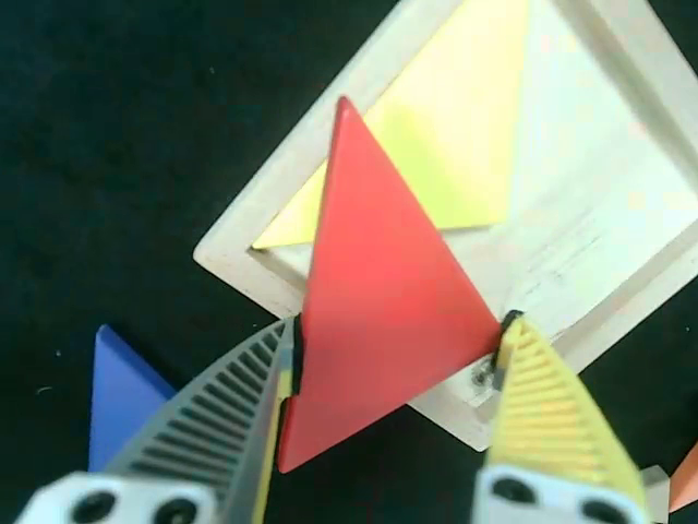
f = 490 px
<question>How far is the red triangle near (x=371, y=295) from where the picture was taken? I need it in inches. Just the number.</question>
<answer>4.8</answer>
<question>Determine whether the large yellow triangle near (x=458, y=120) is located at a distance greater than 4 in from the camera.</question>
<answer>yes</answer>
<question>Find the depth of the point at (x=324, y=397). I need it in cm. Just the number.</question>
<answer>13.4</answer>
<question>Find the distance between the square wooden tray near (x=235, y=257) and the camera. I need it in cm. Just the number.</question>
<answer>14.1</answer>
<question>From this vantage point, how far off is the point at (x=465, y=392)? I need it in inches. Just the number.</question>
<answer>6.9</answer>
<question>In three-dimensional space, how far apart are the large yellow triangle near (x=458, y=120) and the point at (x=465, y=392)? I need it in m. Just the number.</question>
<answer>0.095</answer>
